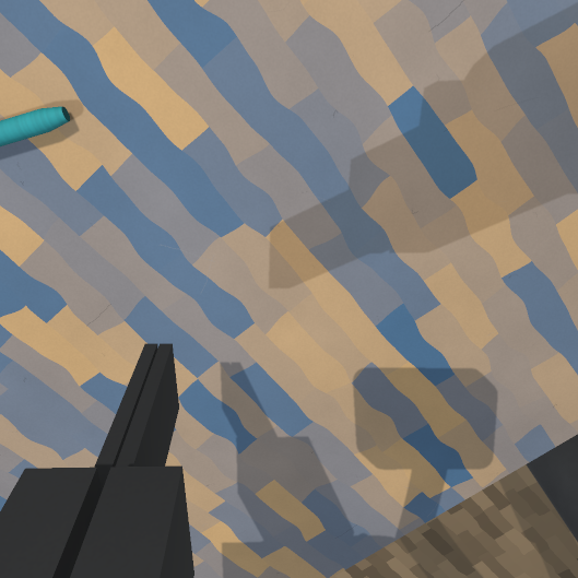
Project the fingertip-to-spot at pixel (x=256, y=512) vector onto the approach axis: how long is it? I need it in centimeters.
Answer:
4.3
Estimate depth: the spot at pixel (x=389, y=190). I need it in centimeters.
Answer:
17.4
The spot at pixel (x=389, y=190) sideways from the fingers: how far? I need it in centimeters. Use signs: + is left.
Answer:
-7.4
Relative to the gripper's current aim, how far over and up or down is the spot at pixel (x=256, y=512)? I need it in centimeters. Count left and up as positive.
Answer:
(-2.4, -11.3)
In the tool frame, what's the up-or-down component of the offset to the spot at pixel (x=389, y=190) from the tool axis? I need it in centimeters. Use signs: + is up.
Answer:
+4.2
